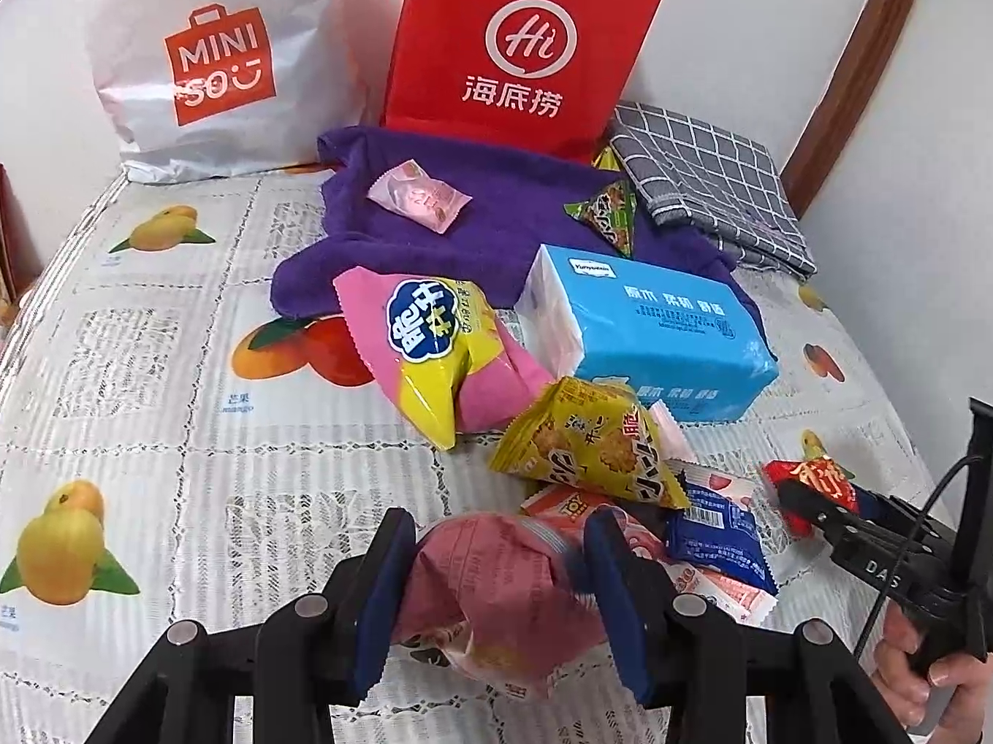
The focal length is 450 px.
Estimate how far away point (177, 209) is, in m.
0.269
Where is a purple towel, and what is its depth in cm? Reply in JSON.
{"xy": [520, 190], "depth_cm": 40.0}
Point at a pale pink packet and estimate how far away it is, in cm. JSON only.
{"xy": [402, 190], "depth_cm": 31.2}
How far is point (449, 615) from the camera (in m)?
0.097
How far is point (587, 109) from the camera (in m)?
0.375
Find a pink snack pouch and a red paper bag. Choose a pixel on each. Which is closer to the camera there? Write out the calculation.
Pink snack pouch: at (435, 348), depth ≈ 18.5 cm
Red paper bag: at (524, 25), depth ≈ 28.9 cm
Comparison: 18.5 < 28.9
Closer to the camera: pink snack pouch
